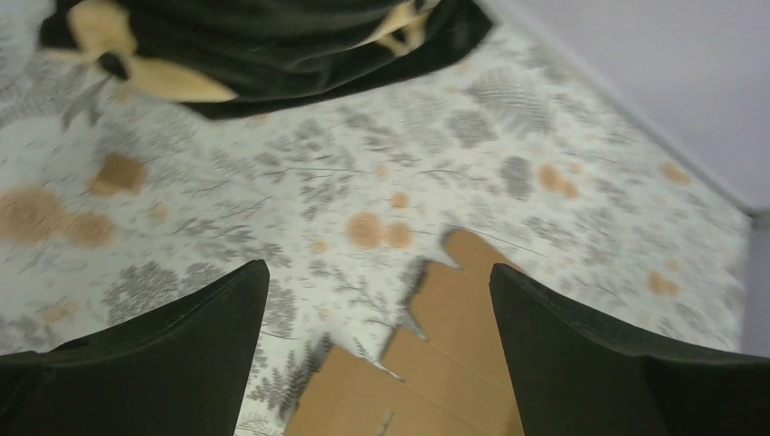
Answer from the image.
To back away from the small brown block @ (121, 176), should the gripper move toward the right or left side of the image?

Right.

To back off from the small brown block @ (121, 176), should the gripper head right or left in the camera's view?

Right.

